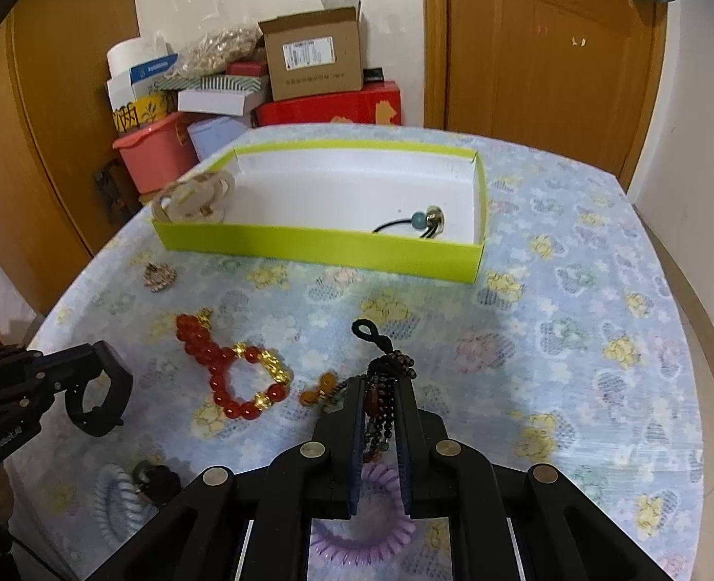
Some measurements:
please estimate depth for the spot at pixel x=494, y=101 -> 31.4 inches
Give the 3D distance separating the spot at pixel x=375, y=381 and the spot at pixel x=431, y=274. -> 4.1 inches
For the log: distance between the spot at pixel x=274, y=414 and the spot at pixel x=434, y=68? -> 39.0 inches
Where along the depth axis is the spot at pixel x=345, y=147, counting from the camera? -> 12.0 inches
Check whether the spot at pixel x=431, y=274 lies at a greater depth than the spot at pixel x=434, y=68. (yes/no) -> no
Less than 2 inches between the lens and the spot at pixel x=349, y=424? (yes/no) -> no
